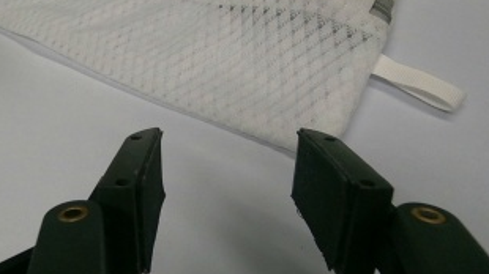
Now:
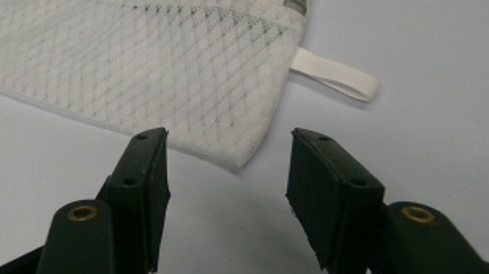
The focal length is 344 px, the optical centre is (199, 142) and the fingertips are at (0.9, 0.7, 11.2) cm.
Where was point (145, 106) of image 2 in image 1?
[226, 97]
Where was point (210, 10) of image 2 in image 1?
[296, 13]
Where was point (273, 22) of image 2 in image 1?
[358, 28]
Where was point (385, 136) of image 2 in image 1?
[467, 146]
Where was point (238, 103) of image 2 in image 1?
[319, 101]
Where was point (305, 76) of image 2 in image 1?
[386, 82]
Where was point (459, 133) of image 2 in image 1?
out of view
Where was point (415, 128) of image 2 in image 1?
out of view
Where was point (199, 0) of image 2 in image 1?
[285, 3]
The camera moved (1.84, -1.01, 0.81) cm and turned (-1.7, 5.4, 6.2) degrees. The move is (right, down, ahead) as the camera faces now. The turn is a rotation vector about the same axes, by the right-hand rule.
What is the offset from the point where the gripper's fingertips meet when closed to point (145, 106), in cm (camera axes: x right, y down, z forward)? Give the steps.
Same point in image 1: (226, 97)
Lens distortion: small
With the camera's turn undone = (226, 97) rotated by (1.7, -5.4, -6.2) degrees = (188, 86)
Disparity in x = 188 - 145 = 43 px
Pixels from centre = 188 - 199 = -11 px
Depth = (focal length · move right - pixels from centre · move ahead) / disparity = (344 · 1.84 - (-11) · 0.81) / 43 = (632.96 - (-8.91)) / 43 = 641.87 / 43 = 14.9 cm
Right of the camera = (x - centre x) · depth / focal length = (145 - 199) · 14.9 / 344 = -2.3 cm
Down from the camera = (y - centre y) · depth / focal length = (106 - 142) · 14.9 / 344 = -1.6 cm
Offset = (right, down, depth) - fingertips = (-2.3, -1.6, 14.9) - (0.9, 0.7, 11.2) = (-3.2, -2.3, 3.7) cm
If I closed now, would that point be between the fingertips? no
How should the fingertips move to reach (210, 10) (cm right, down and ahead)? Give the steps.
Same point in image 1: (296, 13)
Lens distortion: small
With the camera's turn undone = (296, 13) rotated by (1.7, -5.4, -6.2) degrees = (248, -4)
Disparity in x = 248 - 210 = 38 px
Pixels from centre = 248 - 199 = 49 px
Depth = (focal length · move right - pixels from centre · move ahead) / disparity = (344 · 1.84 - 49 · 0.81) / 38 = (632.96 - 39.69) / 38 = 593.27 / 38 = 15.6 cm
Right of the camera = (x - centre x) · depth / focal length = (210 - 199) · 15.6 / 344 = 0.5 cm
Down from the camera = (y - centre y) · depth / focal length = (10 - 142) · 15.6 / 344 = -6.0 cm
Offset = (right, down, depth) - fingertips = (0.5, -6.0, 15.6) - (0.9, 0.7, 11.2) = (-0.4, -6.7, 4.4) cm
If I closed now, would that point be between the fingertips? no
